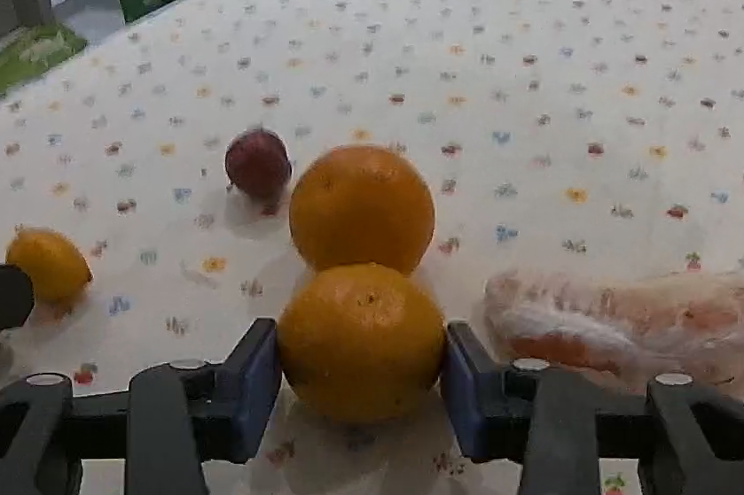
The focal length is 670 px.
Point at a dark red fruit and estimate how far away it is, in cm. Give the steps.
Pixel: (254, 163)
Endpoints: (238, 189), (279, 139)
Apparent span = √((279 - 238)² + (189 - 139)²) = 65 px
True span ≈ 2.2 cm
Depth = focal length · true span / apparent span = 670 · 2.2 / 65 = 22.7 cm
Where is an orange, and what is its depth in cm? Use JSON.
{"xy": [363, 335], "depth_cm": 12.8}
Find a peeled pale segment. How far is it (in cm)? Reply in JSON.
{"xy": [712, 327], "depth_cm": 14.5}
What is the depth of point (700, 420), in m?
0.08
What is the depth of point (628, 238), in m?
0.20
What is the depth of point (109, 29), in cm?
239.6
